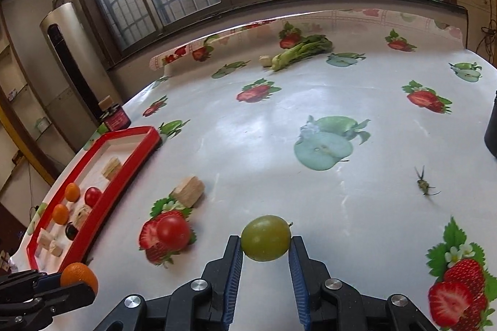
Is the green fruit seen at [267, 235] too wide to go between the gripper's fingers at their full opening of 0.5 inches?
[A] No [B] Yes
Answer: B
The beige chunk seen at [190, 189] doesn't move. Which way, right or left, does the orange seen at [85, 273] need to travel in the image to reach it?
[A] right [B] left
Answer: A
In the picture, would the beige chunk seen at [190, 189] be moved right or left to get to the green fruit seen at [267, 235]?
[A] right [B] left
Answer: A
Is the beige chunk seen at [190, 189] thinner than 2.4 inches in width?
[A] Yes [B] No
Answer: A
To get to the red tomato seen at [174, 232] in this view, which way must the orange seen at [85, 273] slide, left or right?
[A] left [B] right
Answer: B
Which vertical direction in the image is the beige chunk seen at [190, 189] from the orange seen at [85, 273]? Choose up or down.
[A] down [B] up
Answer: B
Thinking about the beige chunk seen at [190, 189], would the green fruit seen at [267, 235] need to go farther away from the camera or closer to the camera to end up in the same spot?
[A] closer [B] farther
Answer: B
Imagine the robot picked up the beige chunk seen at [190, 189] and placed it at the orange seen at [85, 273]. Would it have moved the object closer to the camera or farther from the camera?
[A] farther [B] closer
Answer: B
